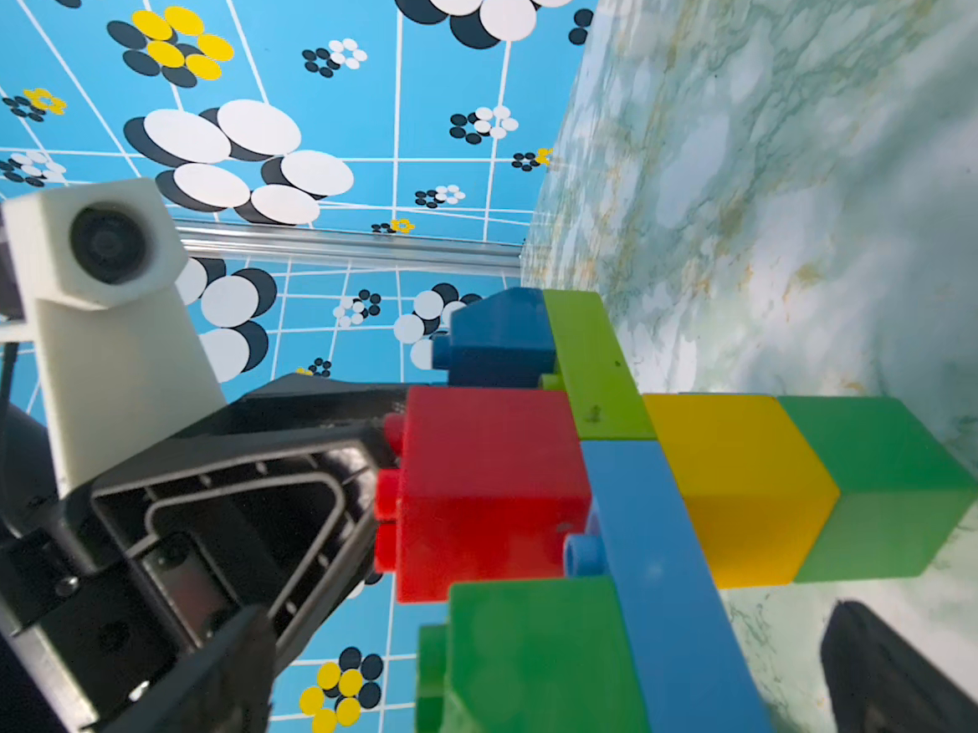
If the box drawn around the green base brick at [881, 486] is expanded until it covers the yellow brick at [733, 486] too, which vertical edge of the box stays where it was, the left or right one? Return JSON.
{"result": "right"}

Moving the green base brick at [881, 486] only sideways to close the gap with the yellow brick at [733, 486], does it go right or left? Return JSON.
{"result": "left"}

